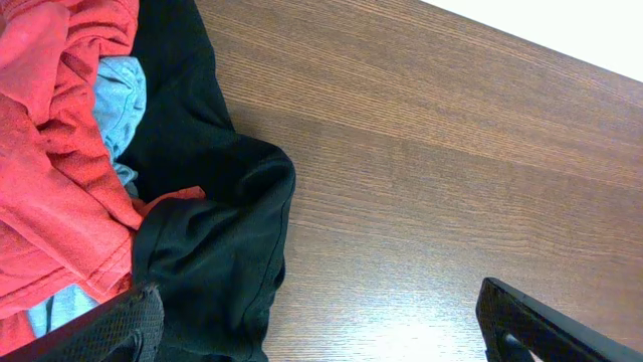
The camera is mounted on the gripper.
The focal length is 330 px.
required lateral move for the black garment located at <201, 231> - Left
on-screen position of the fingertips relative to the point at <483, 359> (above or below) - Above
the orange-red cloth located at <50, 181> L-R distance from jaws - Left by 16.5 cm
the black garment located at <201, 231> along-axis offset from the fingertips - 11.9 cm
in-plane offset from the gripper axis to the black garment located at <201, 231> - Left by 8.4 cm / down by 6.0 cm
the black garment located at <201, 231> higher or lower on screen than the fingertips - Higher
